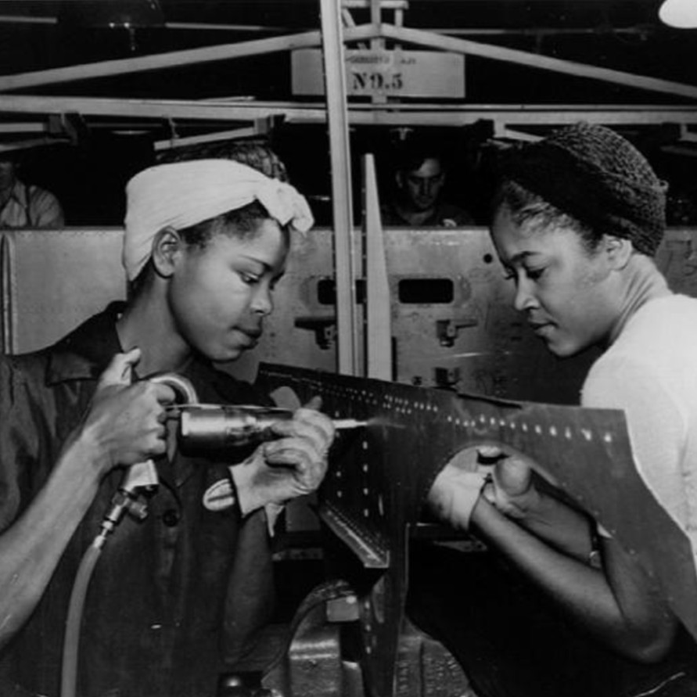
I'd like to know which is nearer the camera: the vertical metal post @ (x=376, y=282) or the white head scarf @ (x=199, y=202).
The white head scarf.
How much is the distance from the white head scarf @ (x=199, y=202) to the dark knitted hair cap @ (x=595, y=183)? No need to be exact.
0.6 m.
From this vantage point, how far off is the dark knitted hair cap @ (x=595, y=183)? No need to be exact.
1.8 m.
